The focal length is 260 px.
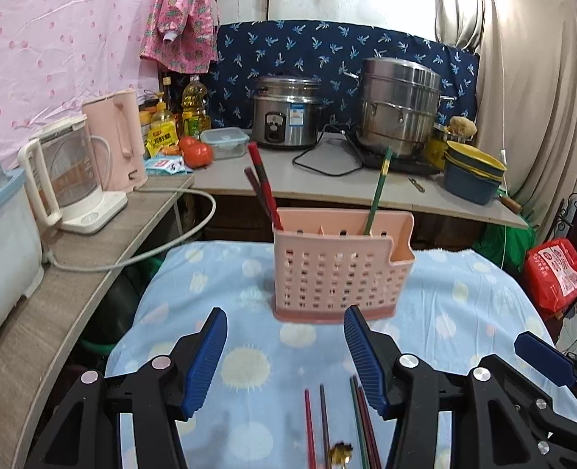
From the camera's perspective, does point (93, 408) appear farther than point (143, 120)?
No

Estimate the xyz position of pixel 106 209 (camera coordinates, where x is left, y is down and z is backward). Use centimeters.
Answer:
(36.4, -5.3, -42.7)

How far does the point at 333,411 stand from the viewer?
0.244m

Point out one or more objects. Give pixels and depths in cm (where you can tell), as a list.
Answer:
- blue spotted cloth (207, 305)
- red bag (559, 268)
- rice cooker (286, 111): 78.9 cm
- gold spoon (343, 463): 18.7 cm
- pink perforated utensil caddy (334, 268): 30.5 cm
- glass kettle (67, 179)

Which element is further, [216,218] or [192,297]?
[216,218]

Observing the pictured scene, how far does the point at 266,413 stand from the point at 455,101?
1257mm

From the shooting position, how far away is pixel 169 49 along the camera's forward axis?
0.771m

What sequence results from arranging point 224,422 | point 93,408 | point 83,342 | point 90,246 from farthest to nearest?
1. point 83,342
2. point 90,246
3. point 224,422
4. point 93,408

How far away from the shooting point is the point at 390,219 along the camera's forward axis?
1.126 ft

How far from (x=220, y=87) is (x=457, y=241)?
1174 mm

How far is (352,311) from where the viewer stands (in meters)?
0.111

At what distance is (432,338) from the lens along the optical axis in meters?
0.321

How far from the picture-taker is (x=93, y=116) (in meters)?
0.404

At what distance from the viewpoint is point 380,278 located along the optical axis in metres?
0.317

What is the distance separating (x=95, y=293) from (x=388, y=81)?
2.832 feet

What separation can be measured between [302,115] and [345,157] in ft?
0.691

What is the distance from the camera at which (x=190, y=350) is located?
8.3cm

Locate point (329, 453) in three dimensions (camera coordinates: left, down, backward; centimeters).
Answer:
(-4.4, 22.8, -19.9)
